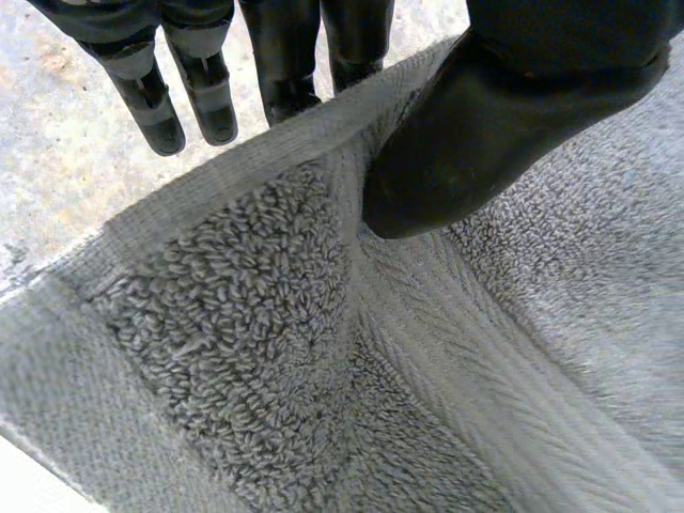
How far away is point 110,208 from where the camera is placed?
49.9 centimetres

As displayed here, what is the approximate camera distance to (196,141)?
0.525 metres

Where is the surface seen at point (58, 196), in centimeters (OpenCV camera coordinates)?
(-32.7, -7.4, 47.8)

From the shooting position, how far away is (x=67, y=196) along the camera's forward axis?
48.1 cm

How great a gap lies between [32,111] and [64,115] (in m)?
0.030

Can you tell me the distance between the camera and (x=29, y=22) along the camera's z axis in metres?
0.451

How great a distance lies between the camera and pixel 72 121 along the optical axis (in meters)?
0.474

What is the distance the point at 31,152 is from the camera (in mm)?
464

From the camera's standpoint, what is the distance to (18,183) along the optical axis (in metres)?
0.462

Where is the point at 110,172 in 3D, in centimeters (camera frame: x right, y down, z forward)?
(-27.6, -10.4, 49.4)

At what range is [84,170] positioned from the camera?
19.08 inches

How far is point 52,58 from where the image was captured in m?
0.461

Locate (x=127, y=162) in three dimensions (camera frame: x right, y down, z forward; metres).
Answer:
(-0.258, -0.117, 0.500)
